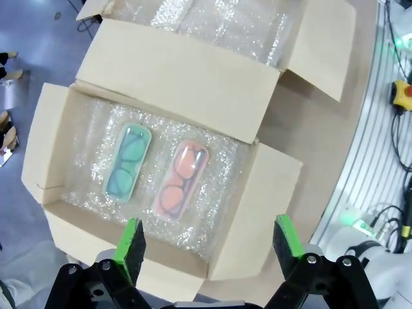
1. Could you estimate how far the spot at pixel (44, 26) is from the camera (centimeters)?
137 centimeters
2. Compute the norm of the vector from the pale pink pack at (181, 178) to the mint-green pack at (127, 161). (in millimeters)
116 millimeters
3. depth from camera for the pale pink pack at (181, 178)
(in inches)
18 inches
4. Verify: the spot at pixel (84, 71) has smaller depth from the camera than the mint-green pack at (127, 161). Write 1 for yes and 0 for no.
1
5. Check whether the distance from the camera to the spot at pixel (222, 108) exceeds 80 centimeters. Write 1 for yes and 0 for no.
0
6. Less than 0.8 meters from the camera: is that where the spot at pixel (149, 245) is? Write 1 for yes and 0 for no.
1
